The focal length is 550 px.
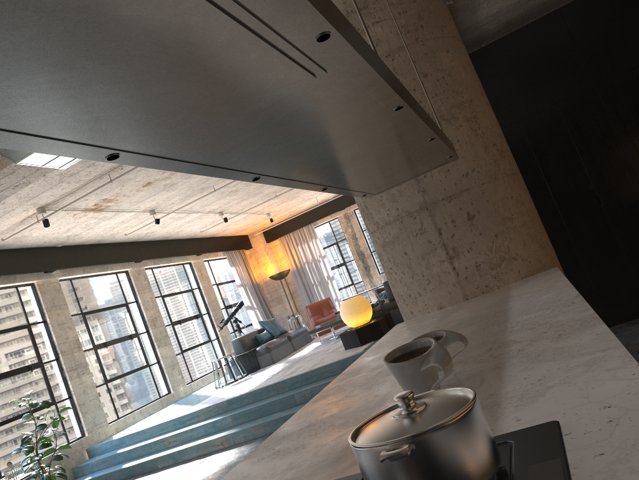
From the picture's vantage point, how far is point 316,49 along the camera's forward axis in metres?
1.00

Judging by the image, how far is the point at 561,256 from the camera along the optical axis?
5410 mm

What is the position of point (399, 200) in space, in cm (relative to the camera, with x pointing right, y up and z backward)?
(49, 24, -338)

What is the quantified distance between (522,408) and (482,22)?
16.7 ft

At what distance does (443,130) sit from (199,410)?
5.83 metres

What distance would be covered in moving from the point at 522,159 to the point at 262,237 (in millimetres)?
10832

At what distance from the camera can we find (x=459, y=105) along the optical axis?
11.0 ft

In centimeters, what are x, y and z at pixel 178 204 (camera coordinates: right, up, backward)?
(-244, 61, -957)

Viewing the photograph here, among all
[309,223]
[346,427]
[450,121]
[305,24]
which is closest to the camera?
[305,24]

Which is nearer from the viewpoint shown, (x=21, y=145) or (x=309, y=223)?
(x=21, y=145)

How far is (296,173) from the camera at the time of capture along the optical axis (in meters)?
1.88

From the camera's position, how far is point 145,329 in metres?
10.7

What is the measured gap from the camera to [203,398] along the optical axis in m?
9.05

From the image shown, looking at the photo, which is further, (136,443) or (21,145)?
(136,443)

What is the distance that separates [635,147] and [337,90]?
4903mm

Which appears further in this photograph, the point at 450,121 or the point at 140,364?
the point at 140,364

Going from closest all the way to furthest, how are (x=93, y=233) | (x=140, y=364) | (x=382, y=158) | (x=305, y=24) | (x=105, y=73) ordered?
(x=105, y=73), (x=305, y=24), (x=382, y=158), (x=93, y=233), (x=140, y=364)

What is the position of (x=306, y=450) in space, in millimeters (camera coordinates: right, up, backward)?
(-33, -516, -1360)

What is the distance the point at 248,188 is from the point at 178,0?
979cm

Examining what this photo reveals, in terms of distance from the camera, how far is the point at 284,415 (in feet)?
21.2

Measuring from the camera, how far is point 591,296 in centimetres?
533

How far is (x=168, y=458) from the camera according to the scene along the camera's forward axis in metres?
7.04

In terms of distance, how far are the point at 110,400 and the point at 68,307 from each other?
1.71 m
